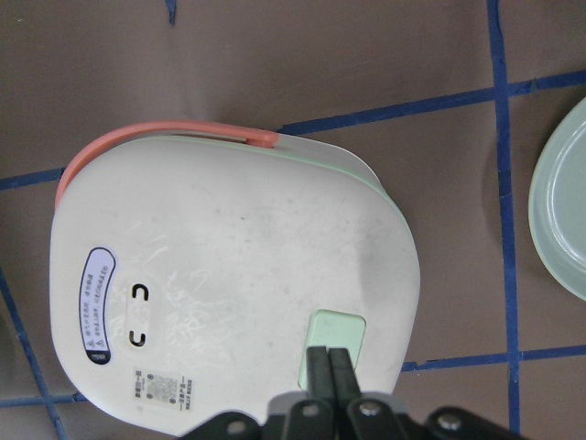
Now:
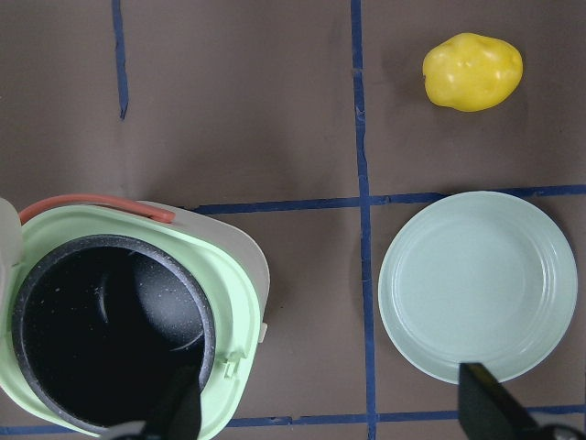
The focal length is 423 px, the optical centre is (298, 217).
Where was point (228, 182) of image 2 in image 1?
[316, 90]
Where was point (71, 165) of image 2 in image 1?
[121, 94]
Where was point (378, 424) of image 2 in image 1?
[522, 363]
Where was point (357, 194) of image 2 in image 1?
[490, 84]
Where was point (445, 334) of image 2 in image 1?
out of view
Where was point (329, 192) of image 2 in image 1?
[451, 86]
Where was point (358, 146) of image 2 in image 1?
[490, 14]
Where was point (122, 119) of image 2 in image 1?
[172, 25]
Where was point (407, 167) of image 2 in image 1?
[561, 36]
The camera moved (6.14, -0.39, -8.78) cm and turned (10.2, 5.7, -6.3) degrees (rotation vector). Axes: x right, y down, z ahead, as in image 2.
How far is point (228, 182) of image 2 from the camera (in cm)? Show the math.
In image 1: (316, 90)
Lens distortion: small
Corrected for the turn = (316, 90) rotated by (-10.2, -5.7, 6.3) degrees = (283, 169)
Shift in x = 283 − 228 = 55 px
Pixels from centre = 283 − 298 = -15 px
Depth = (focal length × move right − pixels from centre × move ahead) ÷ shift = (423 × 6.14 − (-15) × (-8.78)) ÷ 55 = (2597.22 − 131.7) ÷ 55 = 2465.52 ÷ 55 = 44.8 cm
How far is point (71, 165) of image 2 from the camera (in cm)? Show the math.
In image 1: (121, 94)
Lens distortion: small
Corrected for the turn = (121, 94) rotated by (-10.2, -5.7, 6.3) degrees = (88, 148)
Shift in x = 88 − 71 = 17 px
Pixels from centre = 88 − 298 = -210 px
Depth = (focal length × move right − pixels from centre × move ahead) ÷ shift = (423 × 6.14 − (-210) × (-8.78)) ÷ 17 = (2597.22 − 1843.8) ÷ 17 = 753.42 ÷ 17 = 44.3 cm
